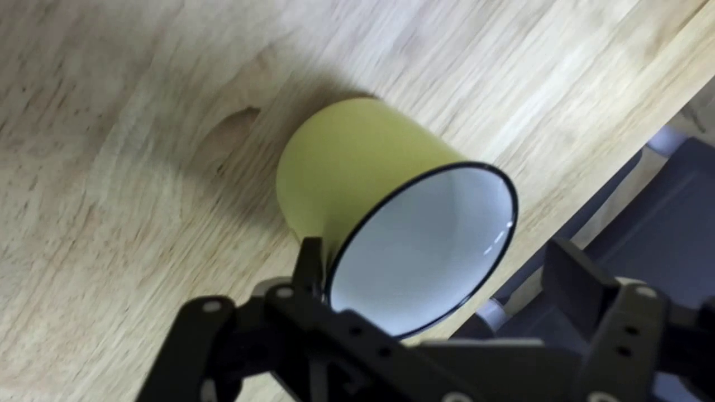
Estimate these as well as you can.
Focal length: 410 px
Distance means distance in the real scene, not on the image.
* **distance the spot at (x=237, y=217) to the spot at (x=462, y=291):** 12.9cm
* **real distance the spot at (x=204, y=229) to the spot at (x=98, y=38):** 10.6cm
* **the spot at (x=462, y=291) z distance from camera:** 20.0cm
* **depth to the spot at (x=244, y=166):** 21.7cm
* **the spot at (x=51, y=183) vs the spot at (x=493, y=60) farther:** the spot at (x=493, y=60)
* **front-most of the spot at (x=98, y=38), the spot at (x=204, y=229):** the spot at (x=98, y=38)
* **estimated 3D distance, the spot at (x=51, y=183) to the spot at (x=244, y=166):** 8.7cm
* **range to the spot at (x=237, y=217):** 23.4cm
